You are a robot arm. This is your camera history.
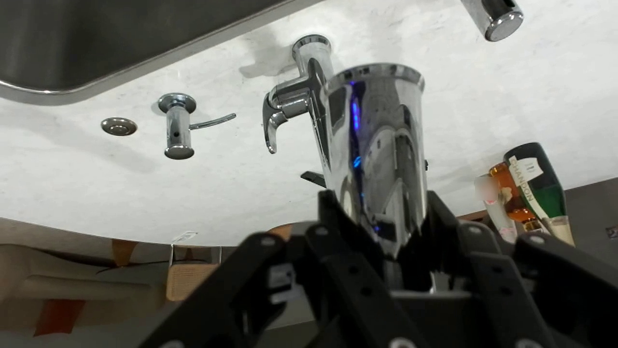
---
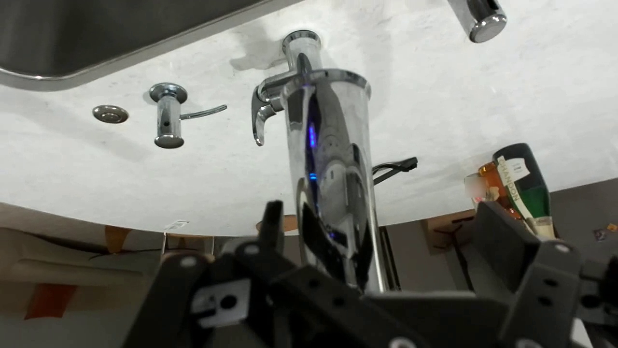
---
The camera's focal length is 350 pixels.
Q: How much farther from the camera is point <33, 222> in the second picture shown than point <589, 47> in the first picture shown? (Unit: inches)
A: 110.4 inches.
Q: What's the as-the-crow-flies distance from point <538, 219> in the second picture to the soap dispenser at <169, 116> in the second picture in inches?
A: ~34.8 inches.
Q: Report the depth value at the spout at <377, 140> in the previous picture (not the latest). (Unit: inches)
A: ~5.3 inches.
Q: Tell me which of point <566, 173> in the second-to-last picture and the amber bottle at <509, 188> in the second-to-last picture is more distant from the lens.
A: Point <566, 173> in the second-to-last picture.
